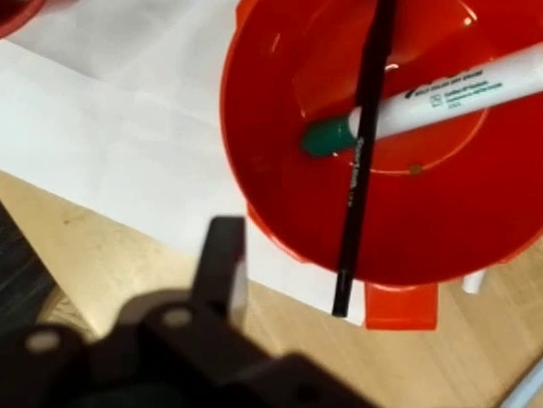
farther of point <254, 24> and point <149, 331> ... point <254, 24>
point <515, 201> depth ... 0.290 meters
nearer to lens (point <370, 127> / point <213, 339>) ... point <213, 339>
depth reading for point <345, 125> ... 0.322 meters
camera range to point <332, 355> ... 0.400 meters
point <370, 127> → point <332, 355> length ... 0.152 meters
